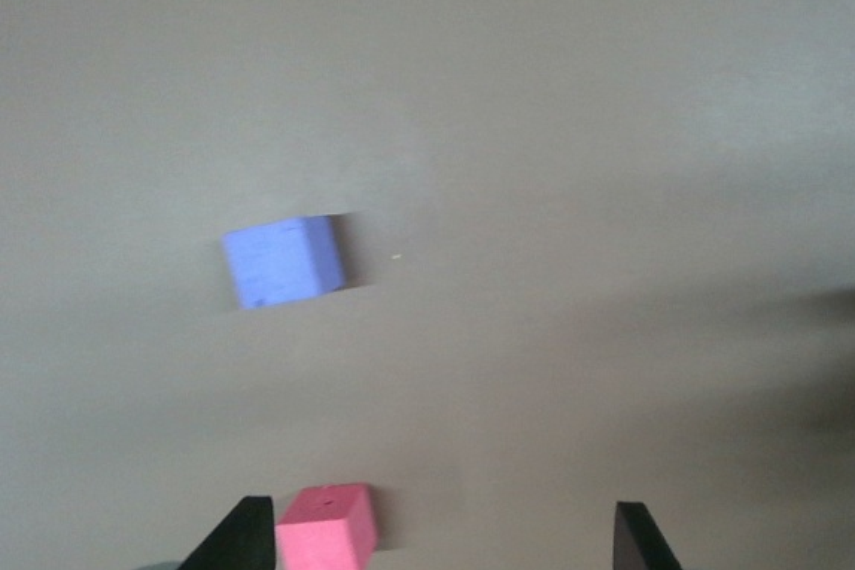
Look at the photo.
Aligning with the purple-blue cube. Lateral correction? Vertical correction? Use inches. The offset is 5.3 inches to the left and 3.1 inches up.
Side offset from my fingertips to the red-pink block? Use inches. It's 4.6 inches to the left.
